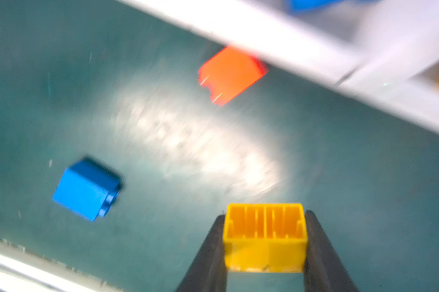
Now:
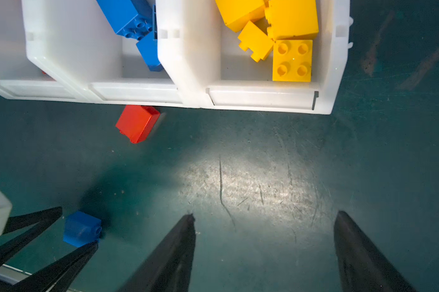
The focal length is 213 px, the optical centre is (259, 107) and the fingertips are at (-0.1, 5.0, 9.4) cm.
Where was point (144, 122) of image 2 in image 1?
[246, 79]
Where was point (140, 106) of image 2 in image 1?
[247, 55]
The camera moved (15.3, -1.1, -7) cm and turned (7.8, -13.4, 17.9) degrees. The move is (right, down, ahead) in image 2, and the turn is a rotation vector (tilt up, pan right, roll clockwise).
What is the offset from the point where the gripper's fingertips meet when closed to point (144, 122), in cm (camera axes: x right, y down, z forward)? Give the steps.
Match in image 1: (246, 79)
Lens distortion: small
Without the rotation = (246, 79) rotated by (-7.8, 13.4, -17.9) degrees = (292, 105)
Parallax in x = 292 - 144 = 148 px
Pixels from centre = 292 - 259 = 33 px
Depth = (focal length · move right - pixels from centre · move ahead) / parallax = (213 · 15.3 - 33 · (-7)) / 148 = (3258.9 - (-231)) / 148 = 3489.9 / 148 = 23.6 cm
Right of the camera = (x - centre x) · depth / focal length = (144 - 259) · 23.6 / 213 = -12.7 cm
Down from the camera = (y - centre y) · depth / focal length = (122 - 107) · 23.6 / 213 = 1.7 cm
From the fingertips = (right, down, depth) - fingertips = (-12.7, 1.7, 23.6) - (-0.1, 5.0, 9.4) = (-12.6, -3.3, 14.2) cm
Between the fingers? no
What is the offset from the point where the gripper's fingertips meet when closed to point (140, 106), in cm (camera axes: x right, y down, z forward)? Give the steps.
Match in image 1: (247, 55)
Lens distortion: small
Without the rotation = (247, 55) rotated by (-7.8, 13.4, -17.9) degrees = (285, 83)
Parallax in x = 285 - 140 = 145 px
Pixels from centre = 285 - 259 = 26 px
Depth = (focal length · move right - pixels from centre · move ahead) / parallax = (213 · 15.3 - 26 · (-7)) / 145 = (3258.9 - (-182)) / 145 = 3440.9 / 145 = 23.7 cm
Right of the camera = (x - centre x) · depth / focal length = (140 - 259) · 23.7 / 213 = -13.2 cm
Down from the camera = (y - centre y) · depth / focal length = (106 - 107) · 23.7 / 213 = -0.1 cm
From the fingertips = (right, down, depth) - fingertips = (-13.2, -0.1, 23.7) - (-0.1, 5.0, 9.4) = (-13.1, -5.1, 14.3) cm
Between the fingers? no
